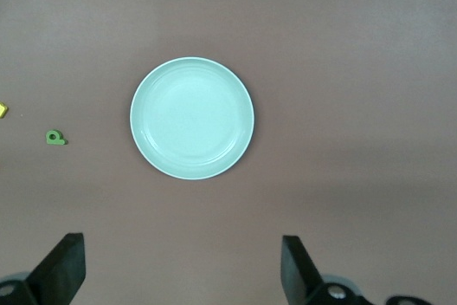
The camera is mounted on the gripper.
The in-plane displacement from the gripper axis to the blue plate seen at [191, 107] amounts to 1 centimeter left and 4 centimeters up.
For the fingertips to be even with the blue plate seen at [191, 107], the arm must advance 39 centimeters.
